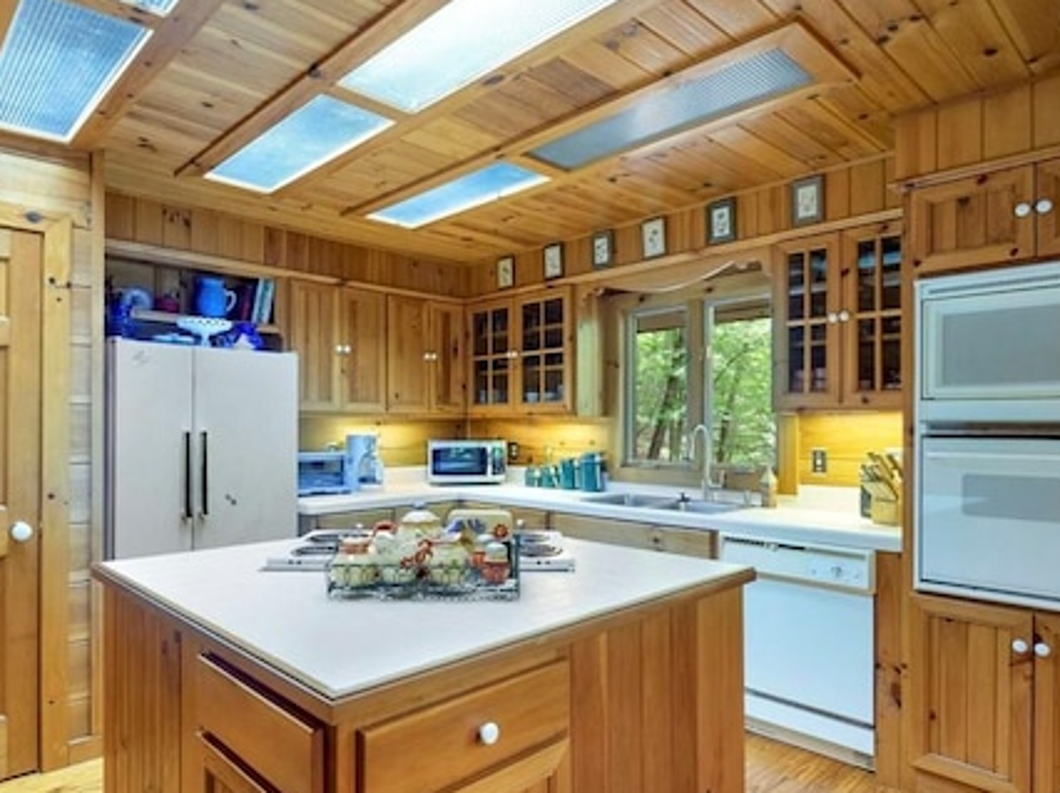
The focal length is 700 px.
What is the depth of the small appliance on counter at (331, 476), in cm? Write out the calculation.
Edges: (297, 473), (356, 473)
True span ≈ 33.3 cm
Span in pixels = 356 - 297 = 59 px
Distance = focal length × true span / span in pixels = 700 × 33.3 / 59 = 395.1 cm
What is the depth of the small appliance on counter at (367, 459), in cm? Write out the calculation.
Edges: (365, 432), (365, 486)
True span ≈ 33.2 cm
Span in pixels = 486 - 432 = 54 px
Distance = focal length × true span / span in pixels = 700 × 33.2 / 54 = 430.4 cm
